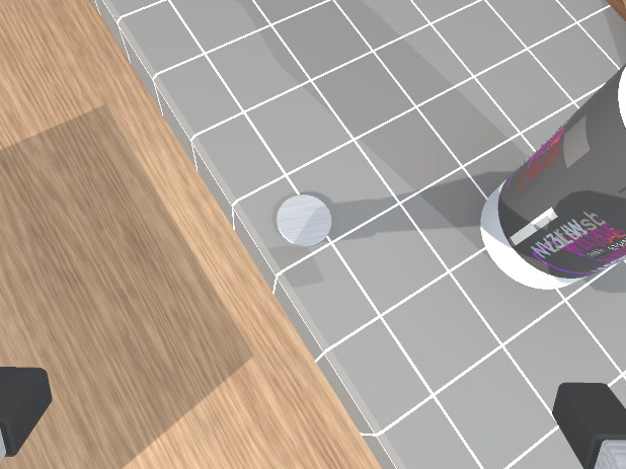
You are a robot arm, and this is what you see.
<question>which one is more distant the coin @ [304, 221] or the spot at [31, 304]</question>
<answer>It's the spot at [31, 304].</answer>
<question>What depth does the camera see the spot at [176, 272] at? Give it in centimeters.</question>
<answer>Its depth is about 108.5 cm.</answer>
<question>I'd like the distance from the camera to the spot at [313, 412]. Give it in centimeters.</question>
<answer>About 102.3 cm.</answer>
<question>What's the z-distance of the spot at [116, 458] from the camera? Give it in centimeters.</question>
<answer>Around 95.8 cm.</answer>
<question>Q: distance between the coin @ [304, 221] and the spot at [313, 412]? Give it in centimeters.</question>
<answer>That's roughly 90.4 cm.</answer>
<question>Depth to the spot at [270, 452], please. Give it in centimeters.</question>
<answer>Maybe 99.1 cm.</answer>
